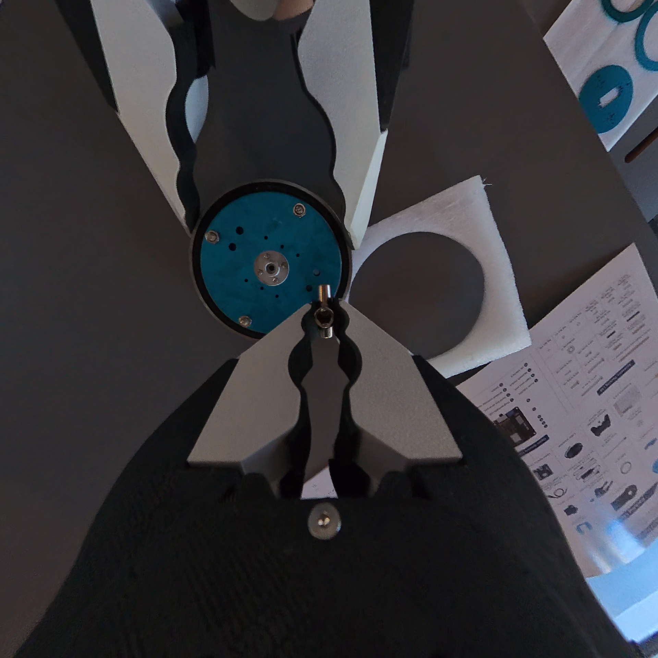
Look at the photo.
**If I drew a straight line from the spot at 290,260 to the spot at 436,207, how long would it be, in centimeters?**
9.5 cm

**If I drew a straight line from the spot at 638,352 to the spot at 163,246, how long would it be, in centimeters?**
36.8 cm

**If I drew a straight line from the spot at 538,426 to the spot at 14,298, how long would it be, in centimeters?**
39.0 cm

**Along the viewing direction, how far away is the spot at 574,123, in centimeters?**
17.4 cm

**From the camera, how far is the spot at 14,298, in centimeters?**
17.8 cm

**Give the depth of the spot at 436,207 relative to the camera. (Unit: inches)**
6.6 in

